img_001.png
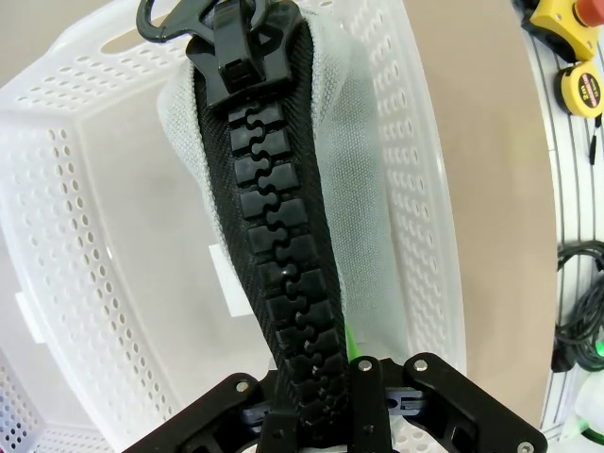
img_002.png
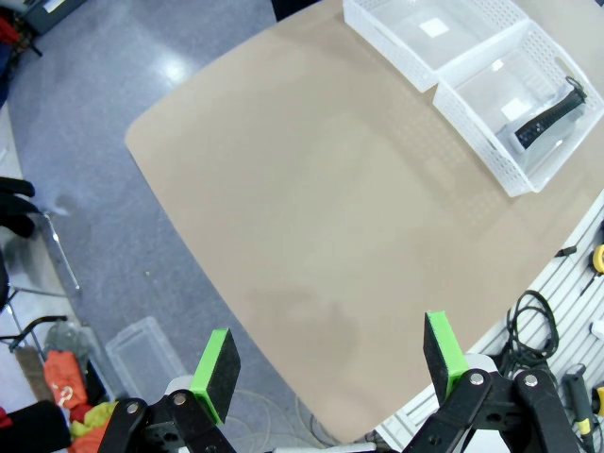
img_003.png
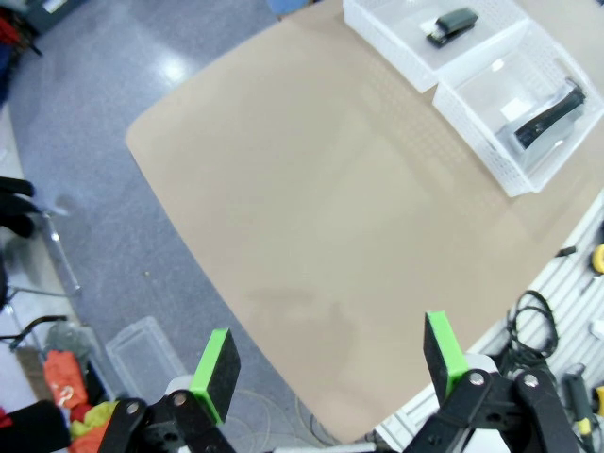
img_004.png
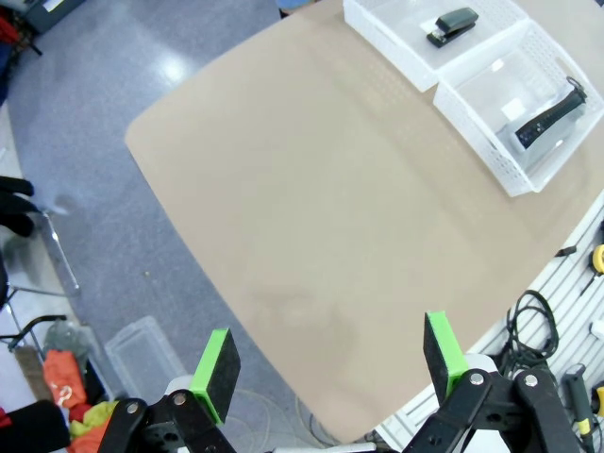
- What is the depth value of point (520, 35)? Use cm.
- Approx. 46 centimetres.
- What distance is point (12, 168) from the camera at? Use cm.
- Approx. 151 centimetres.
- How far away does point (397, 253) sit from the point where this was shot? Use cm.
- Approx. 46 centimetres.
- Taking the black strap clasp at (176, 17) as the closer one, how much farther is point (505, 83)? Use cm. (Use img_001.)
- Approx. 10 centimetres.
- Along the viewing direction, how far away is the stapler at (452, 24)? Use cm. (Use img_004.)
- Approx. 47 centimetres.
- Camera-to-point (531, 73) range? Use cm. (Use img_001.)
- Approx. 17 centimetres.
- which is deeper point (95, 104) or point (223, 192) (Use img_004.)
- Point (95, 104).
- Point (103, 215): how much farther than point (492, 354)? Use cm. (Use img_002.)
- Approx. 91 centimetres.
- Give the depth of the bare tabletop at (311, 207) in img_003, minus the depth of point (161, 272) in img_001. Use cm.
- 26 centimetres.
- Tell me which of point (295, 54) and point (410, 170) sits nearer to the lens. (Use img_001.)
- Point (295, 54).
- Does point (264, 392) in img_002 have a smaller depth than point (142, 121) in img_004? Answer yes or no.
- No.
